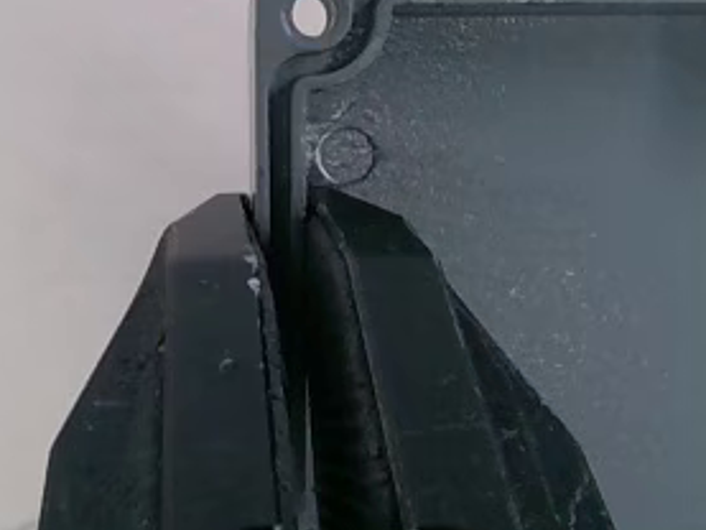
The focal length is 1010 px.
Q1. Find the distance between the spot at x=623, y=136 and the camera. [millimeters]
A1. approximately 112 millimeters

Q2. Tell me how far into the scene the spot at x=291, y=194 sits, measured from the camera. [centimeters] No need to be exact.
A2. approximately 9 centimeters

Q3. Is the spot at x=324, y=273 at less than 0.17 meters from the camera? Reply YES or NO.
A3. YES

